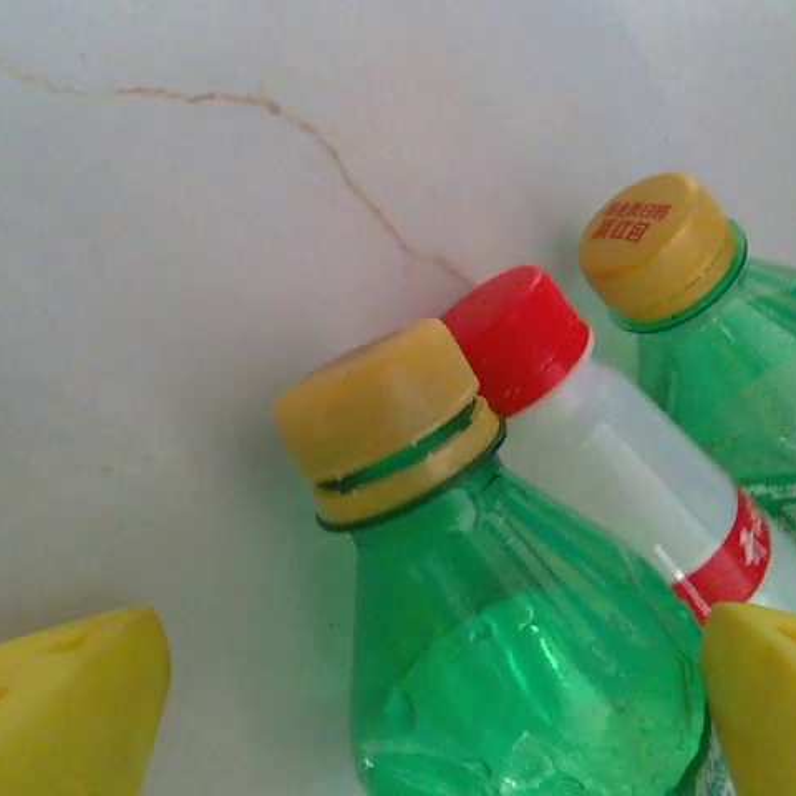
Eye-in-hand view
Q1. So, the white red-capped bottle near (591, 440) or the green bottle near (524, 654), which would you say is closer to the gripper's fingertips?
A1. The green bottle

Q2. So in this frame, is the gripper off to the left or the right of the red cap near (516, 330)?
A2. Left

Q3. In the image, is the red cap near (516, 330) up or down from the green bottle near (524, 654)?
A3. Up

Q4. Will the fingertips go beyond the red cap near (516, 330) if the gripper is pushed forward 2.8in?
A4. Yep

